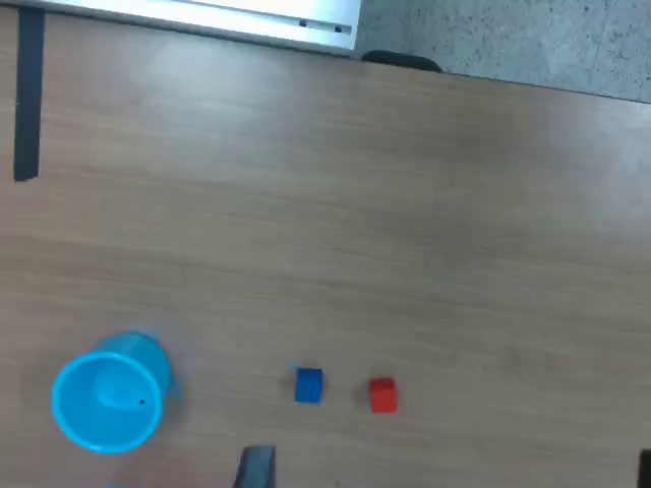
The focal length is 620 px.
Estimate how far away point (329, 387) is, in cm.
64.8
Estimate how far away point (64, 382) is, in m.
0.575
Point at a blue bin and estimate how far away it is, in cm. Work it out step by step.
Location: (109, 391)
Edges: (88, 353), (145, 439)
Span in the image = √((145 − 88)² + (439 − 353)²) = 103 px
Actual span ≈ 9.6 cm
Depth = focal length × actual span / span in the image = 620 × 9.6 / 103 = 57.8 cm
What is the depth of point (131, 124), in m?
0.587
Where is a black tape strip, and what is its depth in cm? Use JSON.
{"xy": [31, 17], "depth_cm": 56.4}
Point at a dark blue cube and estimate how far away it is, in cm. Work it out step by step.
Location: (308, 376)
Edges: (308, 368), (308, 403)
Span in the image = 403 − 368 = 35 px
Actual span ≈ 3.5 cm
Depth = focal length × actual span / span in the image = 620 × 3.5 / 35 = 62.0 cm
